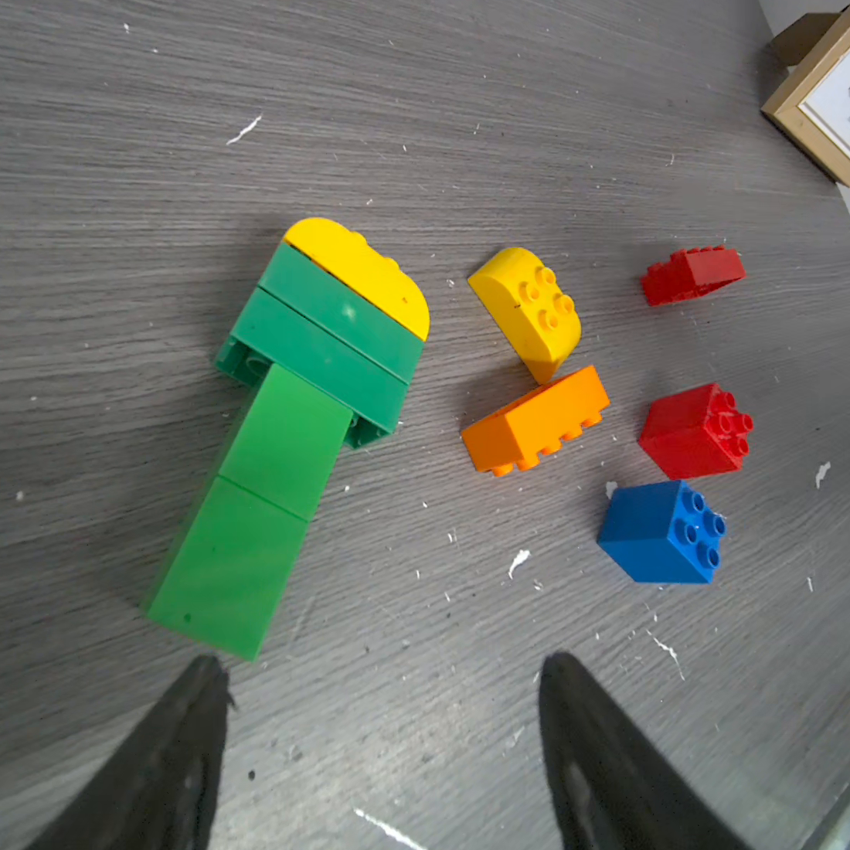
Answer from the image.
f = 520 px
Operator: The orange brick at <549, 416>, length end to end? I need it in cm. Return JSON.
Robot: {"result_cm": 6.8}
